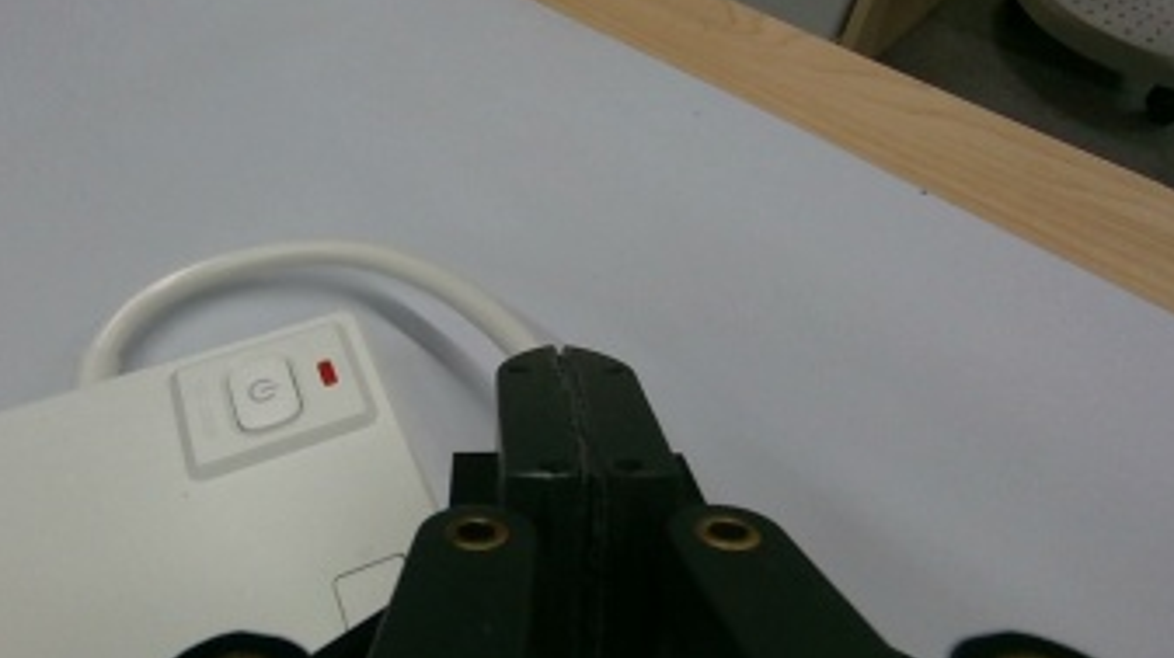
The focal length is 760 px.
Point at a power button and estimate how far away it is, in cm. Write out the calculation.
Position in the image: (263, 381)
Edge pixels: (235, 400), (293, 385)
Size in pixels = √((293 - 235)² + (400 - 385)²) = 60 px
Actual size ≈ 1.2 cm
Distance from the camera = focal length · actual size / size in pixels = 760 · 1.2 / 60 = 15.2 cm
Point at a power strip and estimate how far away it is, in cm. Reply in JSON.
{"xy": [200, 503], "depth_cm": 14.4}
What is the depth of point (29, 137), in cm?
25.0
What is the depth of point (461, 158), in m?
0.246
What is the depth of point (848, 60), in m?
0.322
